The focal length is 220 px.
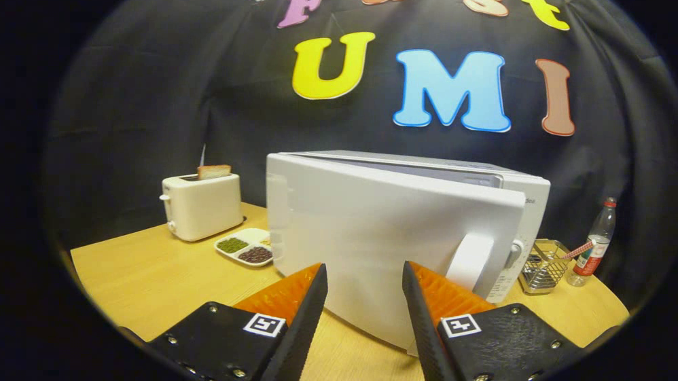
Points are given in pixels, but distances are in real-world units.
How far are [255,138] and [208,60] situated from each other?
55.2 centimetres

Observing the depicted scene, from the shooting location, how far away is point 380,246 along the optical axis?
0.175 m

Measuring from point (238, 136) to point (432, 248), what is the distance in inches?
34.63

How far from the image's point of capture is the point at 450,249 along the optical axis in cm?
13.1

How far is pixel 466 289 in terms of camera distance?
0.306 ft

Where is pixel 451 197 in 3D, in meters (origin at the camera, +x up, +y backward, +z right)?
(-0.006, -0.126, 0.070)

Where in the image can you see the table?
(133,271)

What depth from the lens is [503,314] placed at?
0.057 m

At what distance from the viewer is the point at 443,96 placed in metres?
0.519

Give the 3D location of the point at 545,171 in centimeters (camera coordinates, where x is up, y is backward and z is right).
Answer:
(5.4, -44.1, 59.8)

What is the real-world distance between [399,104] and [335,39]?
39.0 cm

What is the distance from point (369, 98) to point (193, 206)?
0.591m

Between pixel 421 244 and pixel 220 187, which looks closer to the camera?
pixel 421 244

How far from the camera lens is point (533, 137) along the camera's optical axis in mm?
438

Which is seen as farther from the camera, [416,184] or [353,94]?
[353,94]

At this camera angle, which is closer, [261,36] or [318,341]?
[318,341]

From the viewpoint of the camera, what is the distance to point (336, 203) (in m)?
0.207

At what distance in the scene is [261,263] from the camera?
1.334ft
